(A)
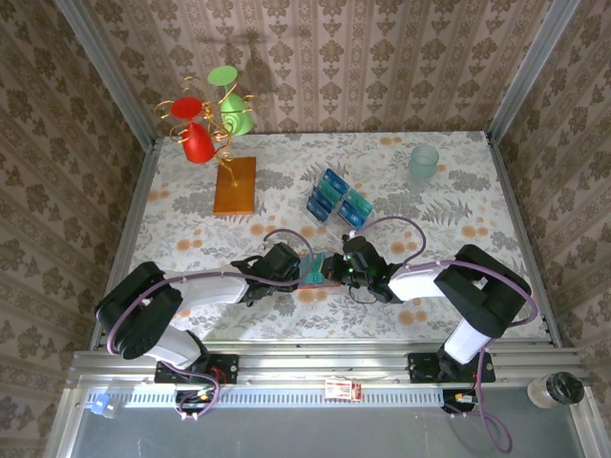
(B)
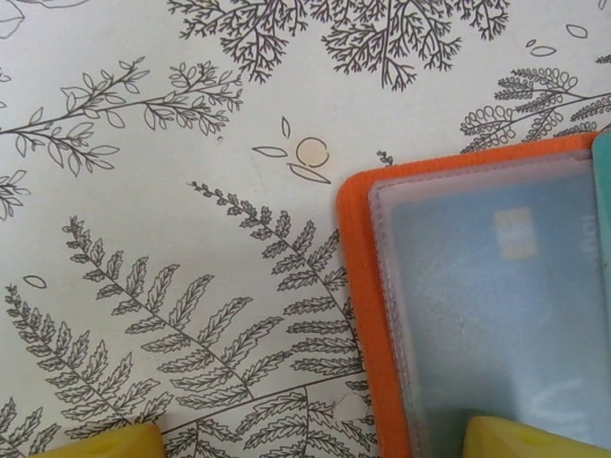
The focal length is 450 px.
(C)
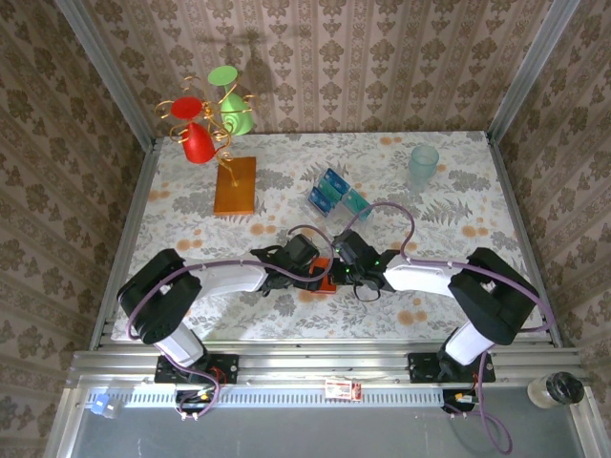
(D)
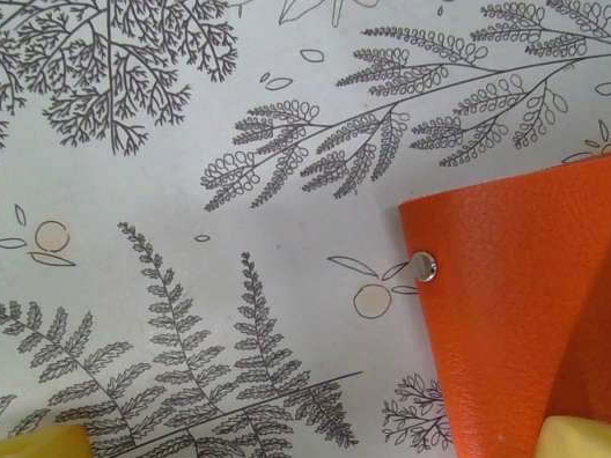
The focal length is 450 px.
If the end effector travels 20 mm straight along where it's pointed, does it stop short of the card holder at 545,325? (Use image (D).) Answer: No.
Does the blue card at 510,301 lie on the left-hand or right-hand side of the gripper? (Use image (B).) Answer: Right.
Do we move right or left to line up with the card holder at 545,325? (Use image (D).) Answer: Right.
